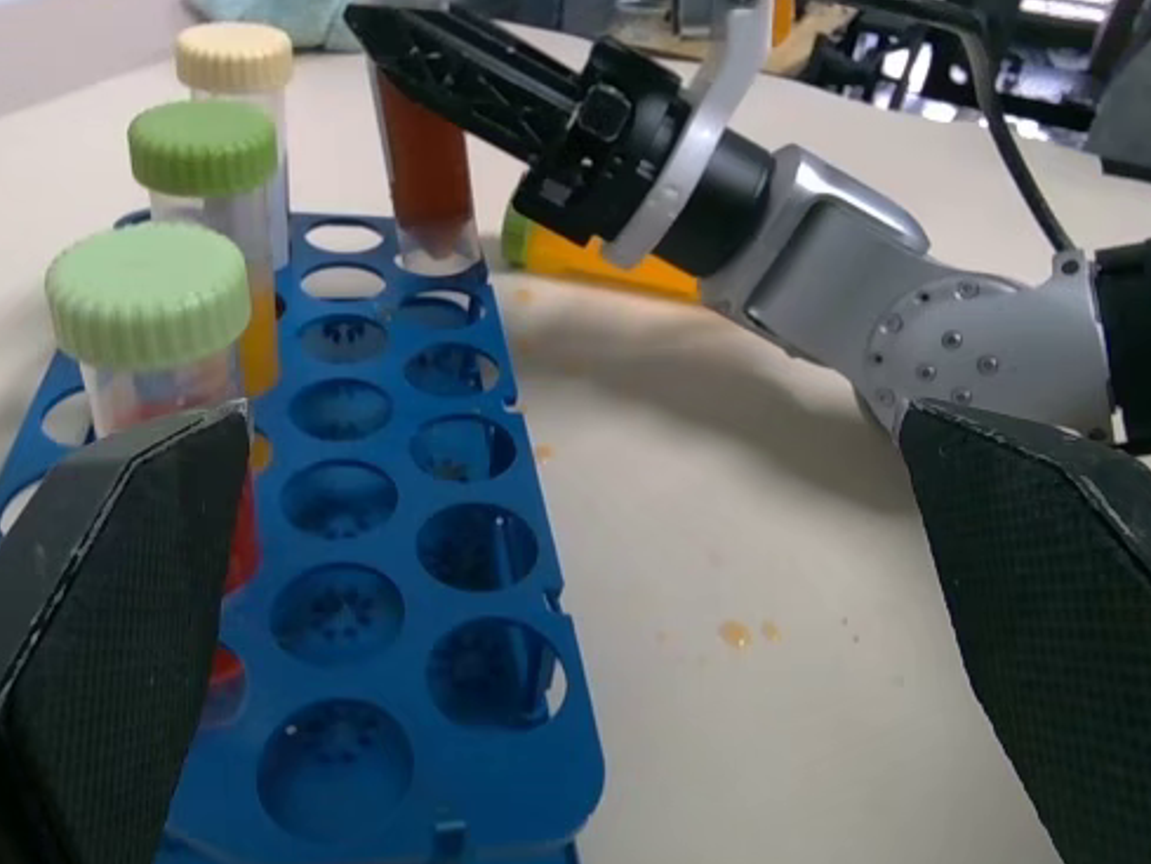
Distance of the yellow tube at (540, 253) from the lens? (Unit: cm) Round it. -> 40 cm
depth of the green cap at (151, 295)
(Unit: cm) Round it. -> 16 cm
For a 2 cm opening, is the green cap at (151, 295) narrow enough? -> no
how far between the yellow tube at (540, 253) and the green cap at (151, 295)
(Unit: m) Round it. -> 0.26 m
